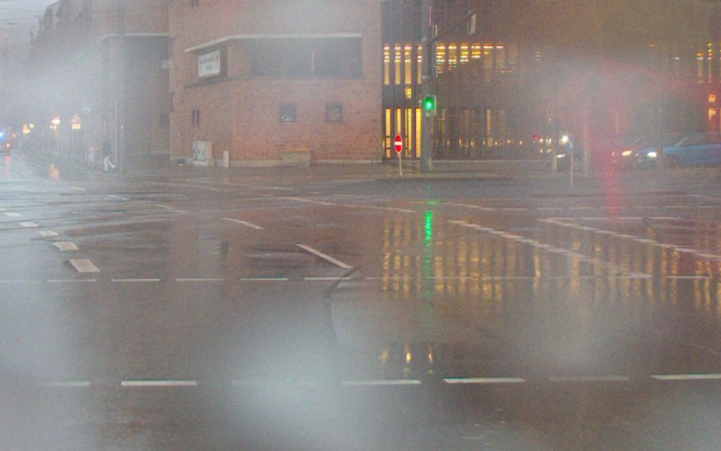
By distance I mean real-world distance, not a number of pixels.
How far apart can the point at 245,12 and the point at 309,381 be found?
5910 cm

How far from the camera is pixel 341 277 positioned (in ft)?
46.6

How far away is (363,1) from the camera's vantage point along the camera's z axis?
217 feet

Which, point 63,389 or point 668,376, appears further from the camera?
point 668,376

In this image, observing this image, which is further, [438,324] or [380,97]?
[380,97]

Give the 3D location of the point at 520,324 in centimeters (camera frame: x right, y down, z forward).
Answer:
(524, 308, 4331)

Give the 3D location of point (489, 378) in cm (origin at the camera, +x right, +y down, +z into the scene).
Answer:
(82, 92, 840)

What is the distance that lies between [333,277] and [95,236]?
65669 millimetres

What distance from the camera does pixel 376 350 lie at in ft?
31.1

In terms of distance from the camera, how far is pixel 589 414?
1689 inches

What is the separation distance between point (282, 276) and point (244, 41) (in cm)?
5453

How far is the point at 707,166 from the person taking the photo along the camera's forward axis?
45.7 metres

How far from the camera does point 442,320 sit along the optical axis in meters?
10.9

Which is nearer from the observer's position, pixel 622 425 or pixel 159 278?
pixel 159 278

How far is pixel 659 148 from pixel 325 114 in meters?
25.6

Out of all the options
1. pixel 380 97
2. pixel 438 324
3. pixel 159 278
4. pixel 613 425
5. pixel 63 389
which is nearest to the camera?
pixel 63 389

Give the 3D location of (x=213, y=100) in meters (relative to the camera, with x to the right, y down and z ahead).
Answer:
(-8.18, -6.61, 70.94)

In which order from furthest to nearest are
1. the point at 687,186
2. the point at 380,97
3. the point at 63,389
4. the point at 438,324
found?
the point at 380,97 → the point at 687,186 → the point at 438,324 → the point at 63,389

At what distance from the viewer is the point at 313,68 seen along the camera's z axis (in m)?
72.3

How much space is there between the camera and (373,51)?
66.3m

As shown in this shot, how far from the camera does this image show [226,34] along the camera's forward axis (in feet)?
222

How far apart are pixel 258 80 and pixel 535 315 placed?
27.4m

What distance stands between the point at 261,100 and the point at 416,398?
59.3 metres
